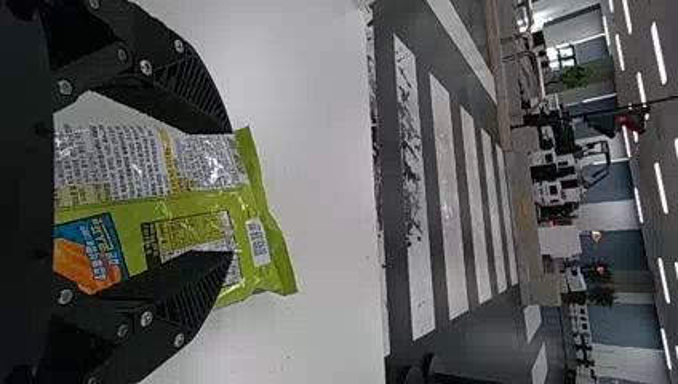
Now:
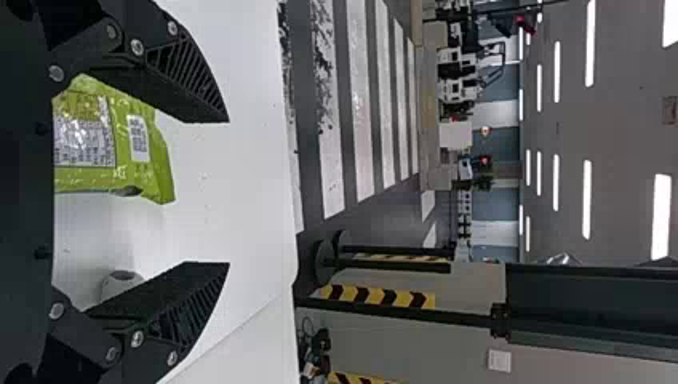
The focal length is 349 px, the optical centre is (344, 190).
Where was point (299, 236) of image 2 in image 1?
[387, 360]
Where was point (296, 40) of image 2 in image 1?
[385, 157]
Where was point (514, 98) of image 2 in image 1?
[628, 198]
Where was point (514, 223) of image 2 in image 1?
[655, 352]
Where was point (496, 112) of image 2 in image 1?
[608, 214]
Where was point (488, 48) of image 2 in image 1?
[587, 148]
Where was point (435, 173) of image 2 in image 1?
[539, 284]
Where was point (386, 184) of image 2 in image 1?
[481, 299]
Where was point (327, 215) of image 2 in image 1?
[415, 335]
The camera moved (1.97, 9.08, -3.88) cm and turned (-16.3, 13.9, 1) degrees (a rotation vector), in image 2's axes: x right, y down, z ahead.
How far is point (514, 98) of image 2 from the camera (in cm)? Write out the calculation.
In image 1: (628, 198)
Lens distortion: small
Without the rotation = (628, 198) rotated by (16.3, -13.9, -1) degrees = (514, 99)
Shift in y = 99 - 98 = 1 px, too small to triangulate
Depth ≈ 1365.9 cm
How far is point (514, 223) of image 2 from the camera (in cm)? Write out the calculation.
In image 1: (655, 352)
Lens distortion: small
Without the rotation = (655, 352) rotated by (16.3, -13.9, -1) degrees = (514, 224)
Shift in y = 224 - 223 = 1 px, too small to triangulate
Depth ≈ 1427.6 cm
